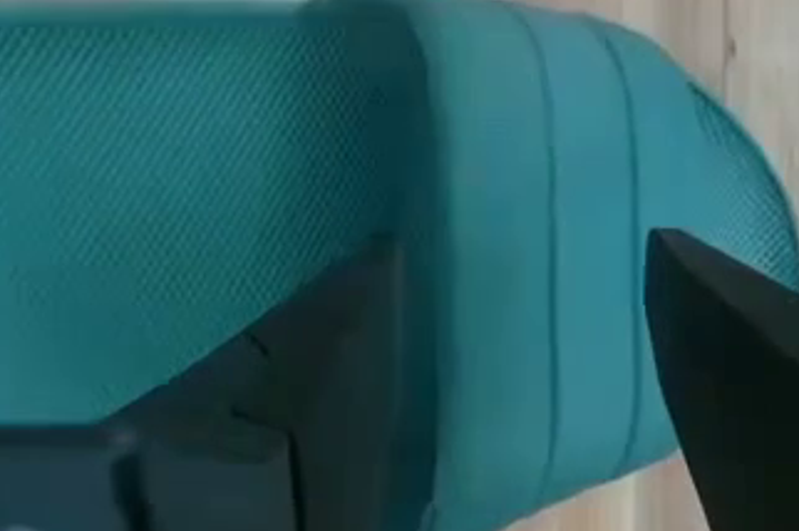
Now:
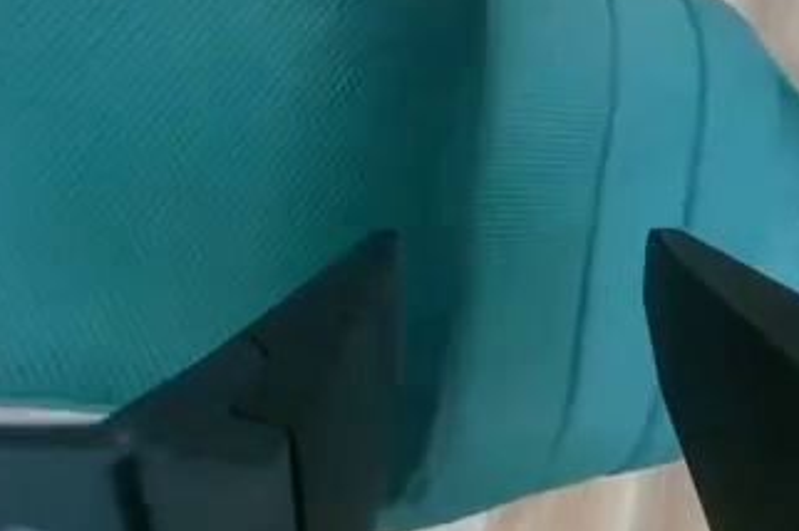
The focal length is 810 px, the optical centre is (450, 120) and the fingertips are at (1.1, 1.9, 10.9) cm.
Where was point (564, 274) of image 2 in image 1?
[541, 299]
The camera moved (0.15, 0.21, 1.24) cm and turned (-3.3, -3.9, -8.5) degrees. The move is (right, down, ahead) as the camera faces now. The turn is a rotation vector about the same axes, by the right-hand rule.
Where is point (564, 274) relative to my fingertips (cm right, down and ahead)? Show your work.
Match in image 1: (541, 299)
Lens distortion: small
With the camera's turn undone = (541, 299) rotated by (3.3, 3.9, 8.5) degrees = (572, 268)
Shift in x = 572 - 564 = 8 px, too small to triangulate
Depth by eye: about 12.7 cm
Right of the camera = (x - centre x) * depth / focal length = (564 - 450) * 12.7 / 810 = 1.8 cm
Down from the camera = (y - centre y) * depth / focal length = (274 - 120) * 12.7 / 810 = 2.4 cm
From the fingertips = (right, down, depth) - fingertips = (1.8, 2.4, 12.7) - (1.1, 1.9, 10.9) = (0.7, 0.5, 1.8) cm
Between the fingers? maybe
